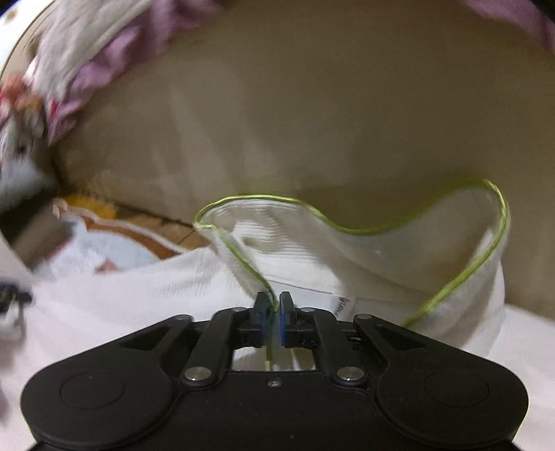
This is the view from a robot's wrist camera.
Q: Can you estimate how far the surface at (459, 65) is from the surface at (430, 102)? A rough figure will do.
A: 3cm
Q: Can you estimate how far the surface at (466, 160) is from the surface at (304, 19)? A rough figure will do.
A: 11cm
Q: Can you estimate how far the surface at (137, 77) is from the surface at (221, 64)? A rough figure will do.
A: 10cm
